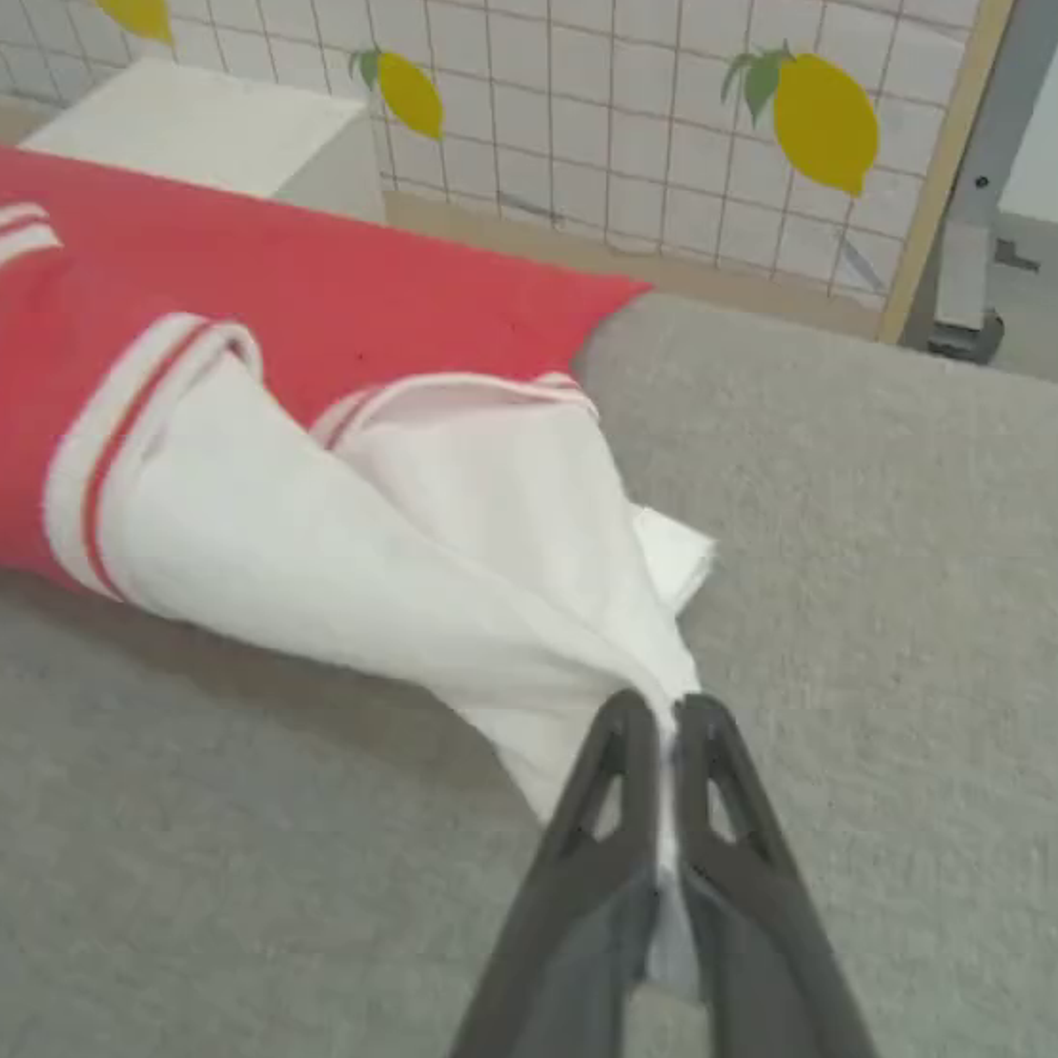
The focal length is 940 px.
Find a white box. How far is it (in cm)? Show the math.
Position in the image: (212, 136)
Edge pixels: (84, 96), (375, 158)
Size in pixels = √((375 − 84)² + (158 − 96)²) = 298 px
True size ≈ 24.8 cm
Depth = focal length × true size ÷ size in pixels = 940 × 24.8 ÷ 298 = 78.2 cm
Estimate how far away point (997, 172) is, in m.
0.853
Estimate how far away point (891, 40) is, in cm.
63.8
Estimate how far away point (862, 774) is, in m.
0.194
